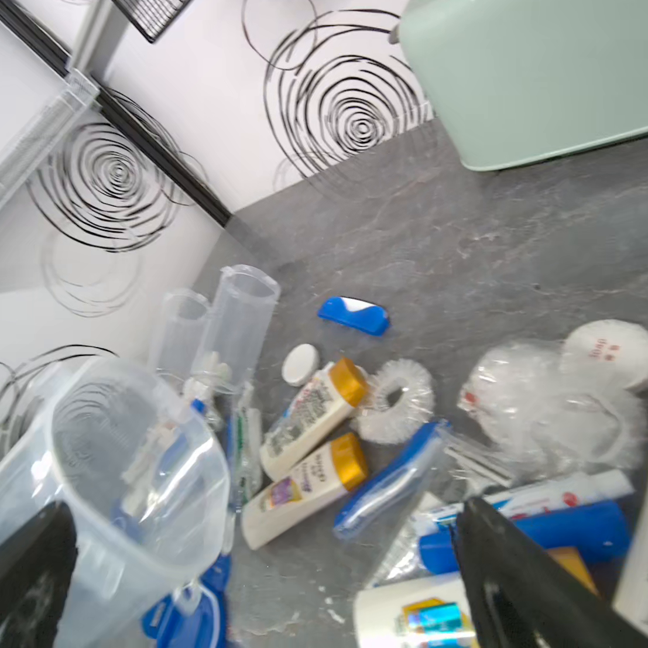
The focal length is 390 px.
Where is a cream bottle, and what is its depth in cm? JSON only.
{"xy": [331, 473], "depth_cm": 30.1}
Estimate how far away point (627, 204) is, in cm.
28.0
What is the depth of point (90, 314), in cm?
78.8
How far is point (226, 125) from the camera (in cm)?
77.6
